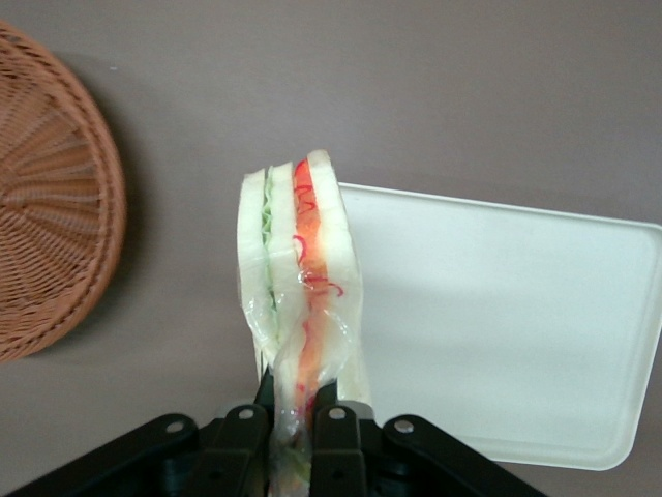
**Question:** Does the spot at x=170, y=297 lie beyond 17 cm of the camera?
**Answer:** yes

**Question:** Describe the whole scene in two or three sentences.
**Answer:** A black gripper holds a sandwich in clear plastic wrap above a plain grey surface. A pale, shallow rectangular tray lies to the right, and part of a round brown woven basket is visible on the left.

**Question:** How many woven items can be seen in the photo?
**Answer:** There is one woven item.

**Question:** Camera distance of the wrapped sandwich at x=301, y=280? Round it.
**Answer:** approx. 15 cm

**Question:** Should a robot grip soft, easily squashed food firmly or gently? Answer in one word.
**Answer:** Gently

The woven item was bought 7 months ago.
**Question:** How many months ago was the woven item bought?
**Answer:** It was bought 7 months ago.

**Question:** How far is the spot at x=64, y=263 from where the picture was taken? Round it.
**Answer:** approx. 38 cm

